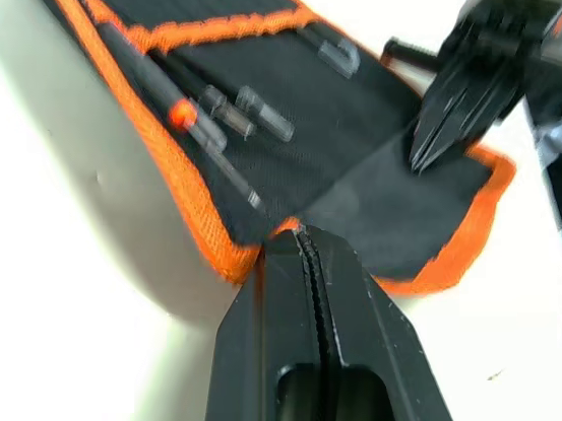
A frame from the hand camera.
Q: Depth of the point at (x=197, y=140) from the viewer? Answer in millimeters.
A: About 115 millimeters
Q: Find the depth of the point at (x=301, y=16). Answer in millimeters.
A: About 221 millimeters
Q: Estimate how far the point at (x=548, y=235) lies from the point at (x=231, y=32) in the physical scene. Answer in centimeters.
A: About 16.9 centimeters
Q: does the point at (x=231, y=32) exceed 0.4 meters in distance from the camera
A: No
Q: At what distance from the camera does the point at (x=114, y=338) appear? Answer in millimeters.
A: About 82 millimeters
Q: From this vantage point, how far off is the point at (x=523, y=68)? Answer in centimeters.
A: About 18.2 centimeters
